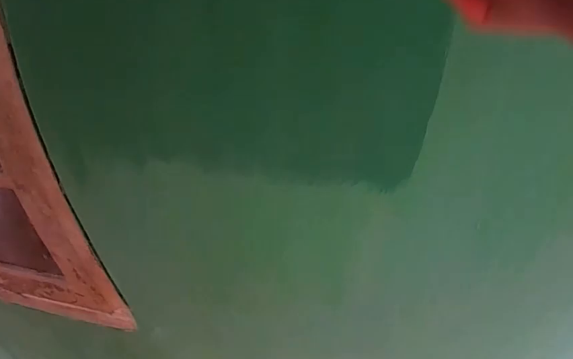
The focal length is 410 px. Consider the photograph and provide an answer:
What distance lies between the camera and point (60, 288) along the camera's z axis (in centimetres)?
78.8

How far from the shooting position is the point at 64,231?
0.641 m

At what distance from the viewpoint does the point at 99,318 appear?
822mm

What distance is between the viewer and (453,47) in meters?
0.370

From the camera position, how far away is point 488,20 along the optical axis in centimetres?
20.8

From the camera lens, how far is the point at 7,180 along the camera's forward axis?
60.1 centimetres

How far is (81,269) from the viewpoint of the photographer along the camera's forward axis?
0.710 m

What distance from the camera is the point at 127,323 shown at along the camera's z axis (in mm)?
814

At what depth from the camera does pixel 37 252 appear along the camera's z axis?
765mm

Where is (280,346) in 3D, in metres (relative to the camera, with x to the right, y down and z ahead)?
(-0.022, 0.338, 0.795)
